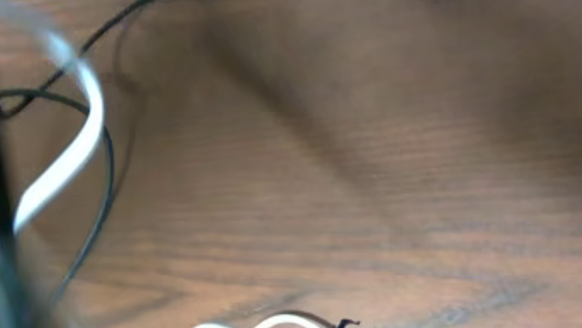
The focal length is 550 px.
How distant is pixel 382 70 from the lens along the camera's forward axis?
313 millimetres

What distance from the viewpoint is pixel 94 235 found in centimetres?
36.2

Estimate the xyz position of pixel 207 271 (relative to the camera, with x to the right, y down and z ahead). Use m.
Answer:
(-0.050, 0.064, 0.324)

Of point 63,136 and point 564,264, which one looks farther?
point 63,136

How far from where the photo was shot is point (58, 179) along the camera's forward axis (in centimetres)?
38.7

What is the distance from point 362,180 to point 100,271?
182 mm

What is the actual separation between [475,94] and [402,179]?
0.057 m

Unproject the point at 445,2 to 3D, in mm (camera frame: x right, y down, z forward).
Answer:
(83, -87, 310)

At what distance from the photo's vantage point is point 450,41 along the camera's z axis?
303 mm

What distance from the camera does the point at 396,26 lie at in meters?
0.317

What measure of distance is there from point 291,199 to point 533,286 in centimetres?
13.1

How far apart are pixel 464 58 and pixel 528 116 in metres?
0.045

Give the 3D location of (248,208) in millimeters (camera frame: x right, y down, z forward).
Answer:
(-25, 26, 323)

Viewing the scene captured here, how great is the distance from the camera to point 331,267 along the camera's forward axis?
296mm

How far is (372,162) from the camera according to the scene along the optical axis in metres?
0.302

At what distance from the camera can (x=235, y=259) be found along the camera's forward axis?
31.9 cm

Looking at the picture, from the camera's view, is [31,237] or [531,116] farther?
[31,237]

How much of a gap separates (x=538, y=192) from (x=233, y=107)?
0.179 m

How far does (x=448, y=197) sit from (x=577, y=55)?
91 mm

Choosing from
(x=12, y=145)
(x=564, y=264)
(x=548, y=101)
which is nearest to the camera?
(x=564, y=264)

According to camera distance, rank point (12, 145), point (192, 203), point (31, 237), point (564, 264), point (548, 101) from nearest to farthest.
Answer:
1. point (564, 264)
2. point (548, 101)
3. point (192, 203)
4. point (31, 237)
5. point (12, 145)

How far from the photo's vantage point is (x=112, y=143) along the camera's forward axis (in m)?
0.375

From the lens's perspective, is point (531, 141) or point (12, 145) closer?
point (531, 141)
